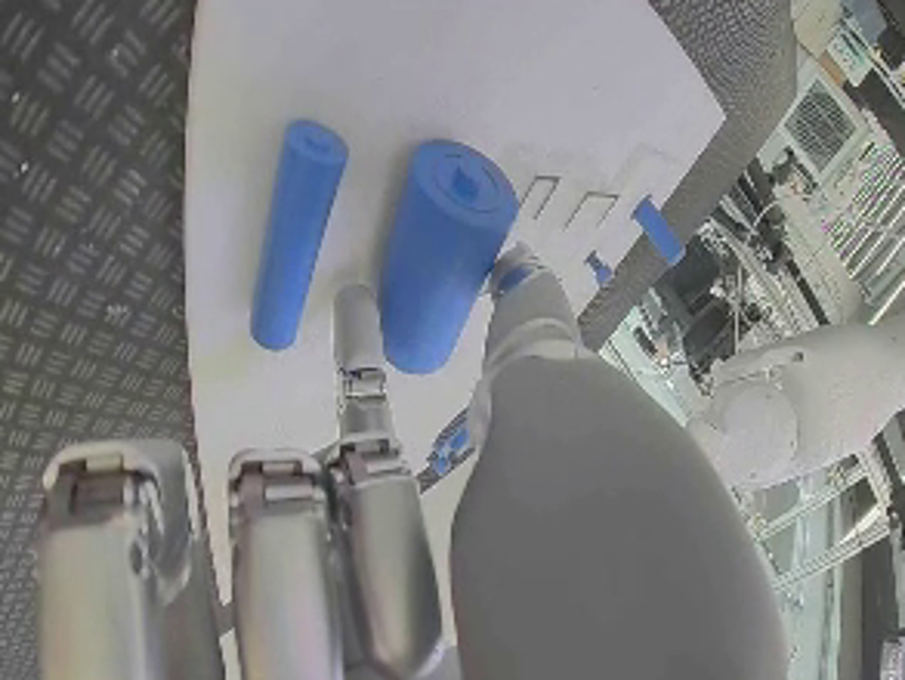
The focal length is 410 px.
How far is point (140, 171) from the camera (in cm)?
6.7
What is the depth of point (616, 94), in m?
0.159
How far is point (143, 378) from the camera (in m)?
0.105
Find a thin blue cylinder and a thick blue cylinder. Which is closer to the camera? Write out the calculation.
Thin blue cylinder: at (298, 230), depth ≈ 8.6 cm
Thick blue cylinder: at (443, 248), depth ≈ 11.2 cm
Compare the depths: 8.6 < 11.2
Answer: thin blue cylinder
